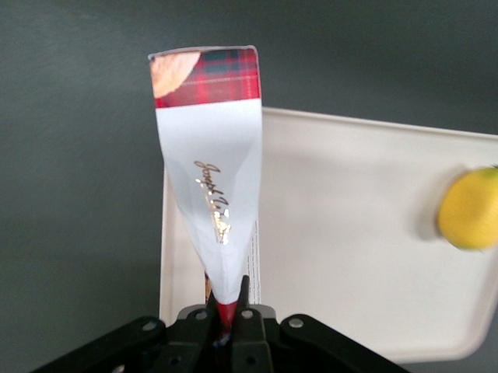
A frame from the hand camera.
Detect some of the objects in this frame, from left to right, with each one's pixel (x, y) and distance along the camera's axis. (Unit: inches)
- white tray: [349, 242]; 12.1 in
- yellow lemon: [468, 214]; 11.4 in

